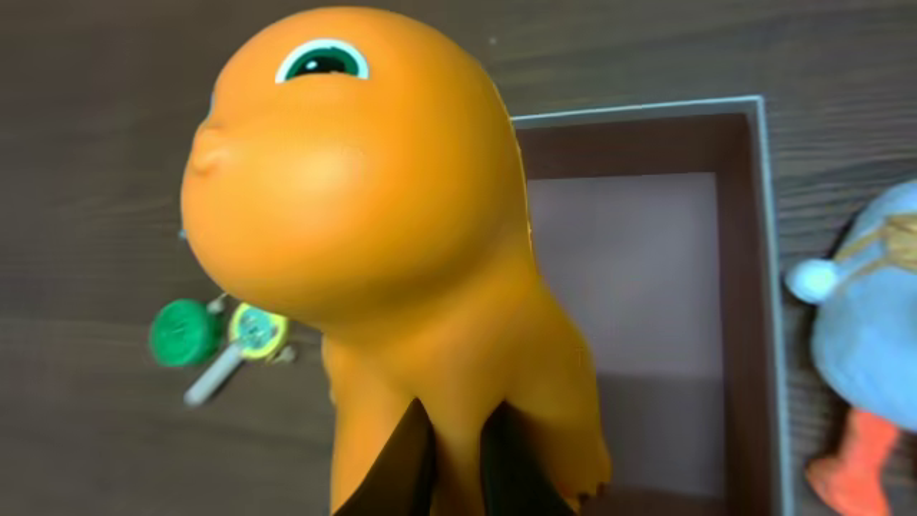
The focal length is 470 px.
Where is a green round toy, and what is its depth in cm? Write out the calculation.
Pixel: (186, 328)
Edge pixels: (184, 300), (184, 364)
Span in the image = 364 - 300 = 64 px
Physical span ≈ 5.1 cm
Distance = focal length × physical span / span in the image = 470 × 5.1 / 64 = 37.5 cm
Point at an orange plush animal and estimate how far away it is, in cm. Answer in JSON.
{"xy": [354, 212], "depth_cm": 6.5}
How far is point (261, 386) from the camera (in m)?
0.361
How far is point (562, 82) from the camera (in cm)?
33.2
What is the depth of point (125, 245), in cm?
43.9
